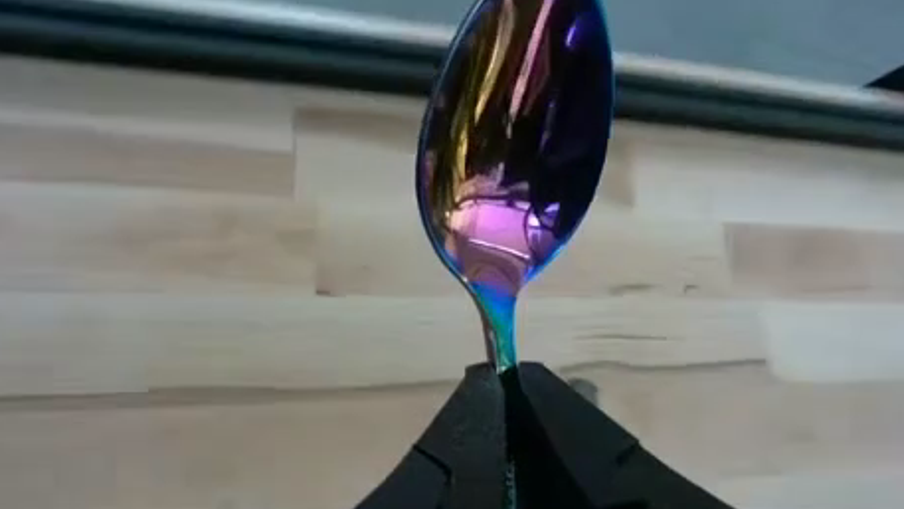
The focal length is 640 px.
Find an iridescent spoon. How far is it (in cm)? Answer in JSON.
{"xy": [517, 105], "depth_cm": 11.2}
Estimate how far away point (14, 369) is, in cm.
23.5
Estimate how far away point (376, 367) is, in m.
0.274
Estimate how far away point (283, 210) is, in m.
0.278
